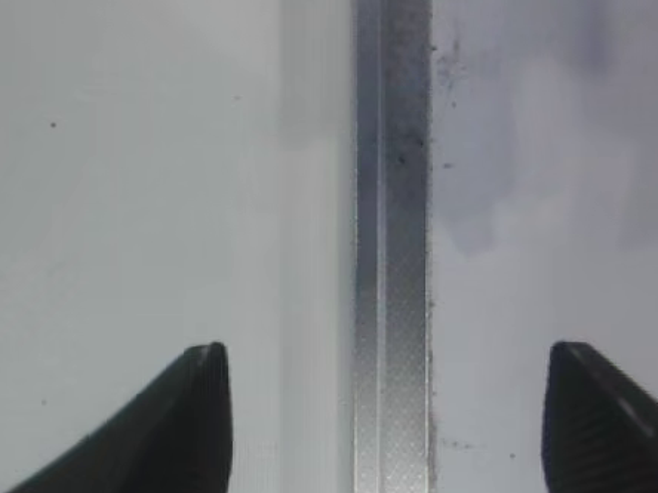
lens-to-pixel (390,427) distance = 0.17 metres.
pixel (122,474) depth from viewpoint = 0.08 metres.
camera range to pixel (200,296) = 0.17 metres.
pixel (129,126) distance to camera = 0.17 metres.
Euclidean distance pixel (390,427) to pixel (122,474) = 0.10 metres.
